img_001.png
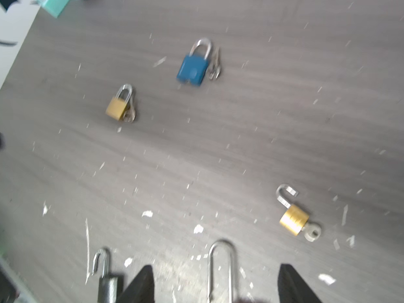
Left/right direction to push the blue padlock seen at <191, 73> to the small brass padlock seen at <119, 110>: left.
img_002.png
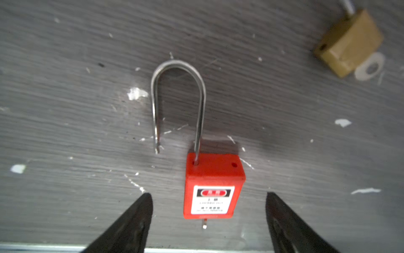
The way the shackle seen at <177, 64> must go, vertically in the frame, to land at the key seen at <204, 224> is down.
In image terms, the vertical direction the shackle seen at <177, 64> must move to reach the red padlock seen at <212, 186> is down.
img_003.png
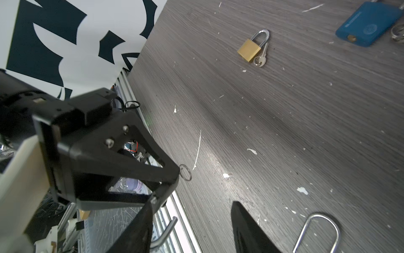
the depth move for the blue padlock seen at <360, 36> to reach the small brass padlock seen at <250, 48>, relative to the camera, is farther
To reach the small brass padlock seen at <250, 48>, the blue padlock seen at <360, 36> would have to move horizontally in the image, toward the left.
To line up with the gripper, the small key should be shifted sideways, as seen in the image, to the left.
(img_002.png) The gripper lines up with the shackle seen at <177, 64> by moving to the left.
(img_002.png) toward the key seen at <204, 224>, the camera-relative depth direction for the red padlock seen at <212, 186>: farther
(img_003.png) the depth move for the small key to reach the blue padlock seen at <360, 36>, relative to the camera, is closer
